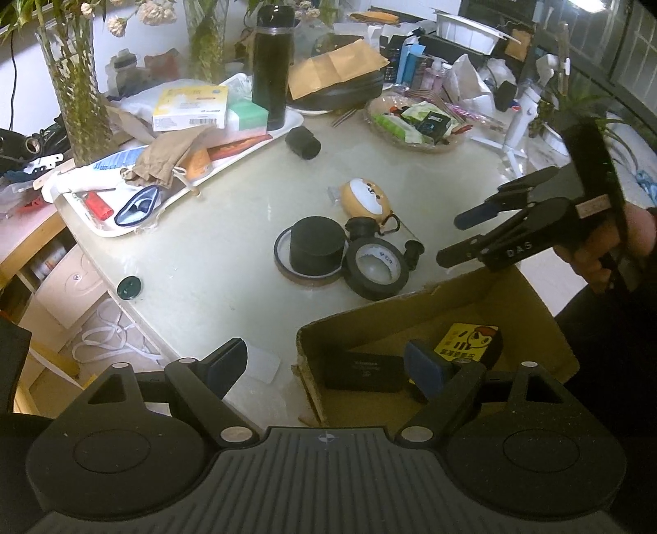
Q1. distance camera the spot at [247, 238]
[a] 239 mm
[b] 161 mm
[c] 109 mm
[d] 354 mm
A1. [d]

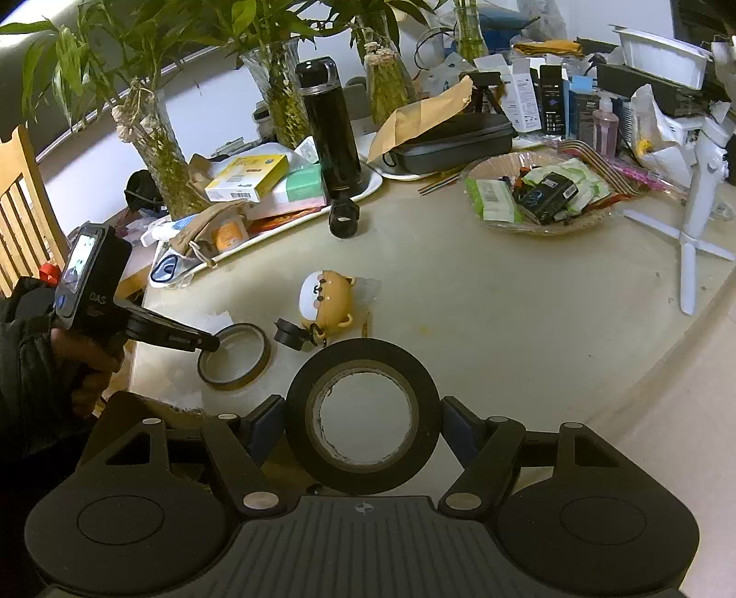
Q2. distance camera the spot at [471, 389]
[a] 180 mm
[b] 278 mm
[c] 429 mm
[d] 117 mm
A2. [b]

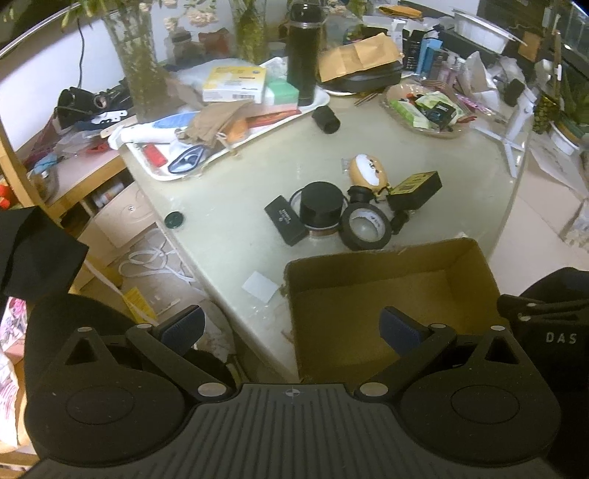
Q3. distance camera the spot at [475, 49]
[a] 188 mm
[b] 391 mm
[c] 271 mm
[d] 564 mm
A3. [d]

